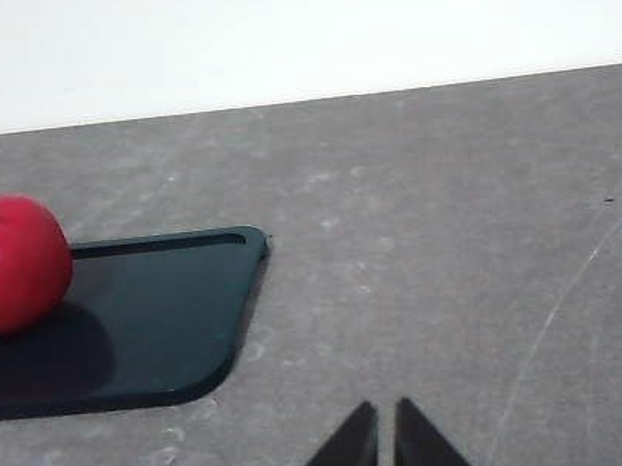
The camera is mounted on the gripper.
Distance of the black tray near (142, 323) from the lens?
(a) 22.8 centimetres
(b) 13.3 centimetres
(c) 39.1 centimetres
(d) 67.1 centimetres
c

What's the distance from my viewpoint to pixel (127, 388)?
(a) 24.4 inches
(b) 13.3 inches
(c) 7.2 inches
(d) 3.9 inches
b

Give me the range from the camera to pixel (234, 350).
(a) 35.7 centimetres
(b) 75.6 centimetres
a

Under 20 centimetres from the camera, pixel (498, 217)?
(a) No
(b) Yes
a

